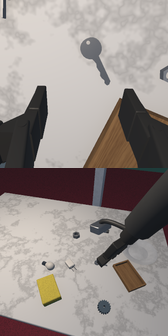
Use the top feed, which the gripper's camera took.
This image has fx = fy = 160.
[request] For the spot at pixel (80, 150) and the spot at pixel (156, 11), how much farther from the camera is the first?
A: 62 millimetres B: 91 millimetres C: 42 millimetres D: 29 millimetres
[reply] C
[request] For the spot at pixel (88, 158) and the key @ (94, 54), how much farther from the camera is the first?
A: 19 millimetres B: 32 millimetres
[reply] B
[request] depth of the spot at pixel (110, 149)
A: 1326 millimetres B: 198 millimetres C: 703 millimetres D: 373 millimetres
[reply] B
